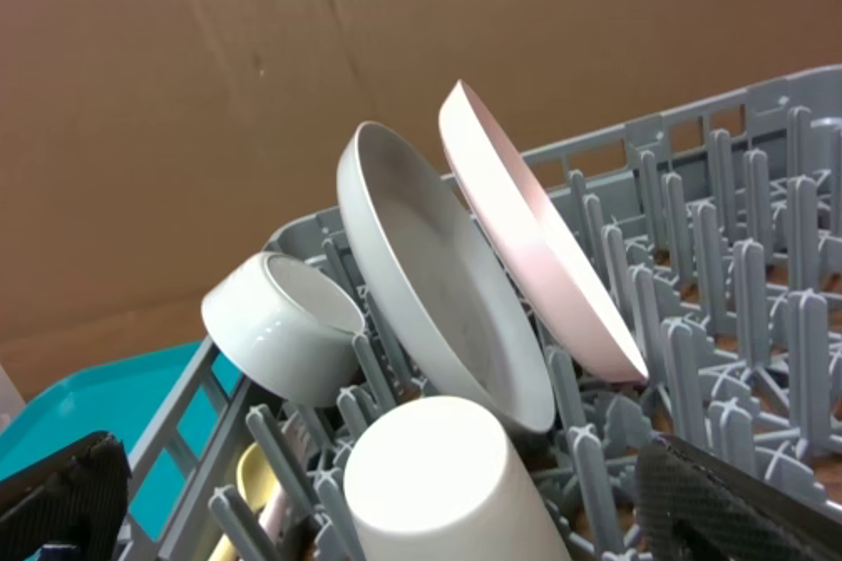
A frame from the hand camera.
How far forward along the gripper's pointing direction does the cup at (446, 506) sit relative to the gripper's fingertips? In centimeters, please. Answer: 4.0
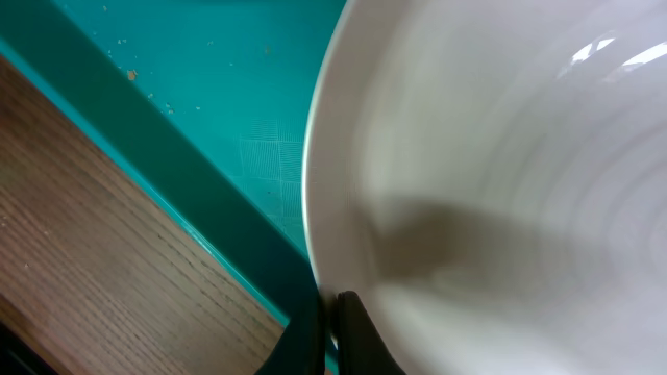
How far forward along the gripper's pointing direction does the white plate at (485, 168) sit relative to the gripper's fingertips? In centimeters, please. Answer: 1.1
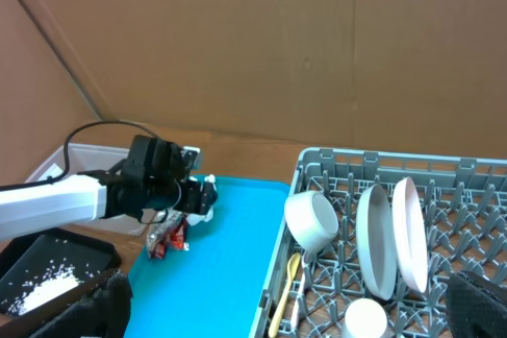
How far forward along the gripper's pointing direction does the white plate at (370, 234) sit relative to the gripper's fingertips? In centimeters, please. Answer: 34.7
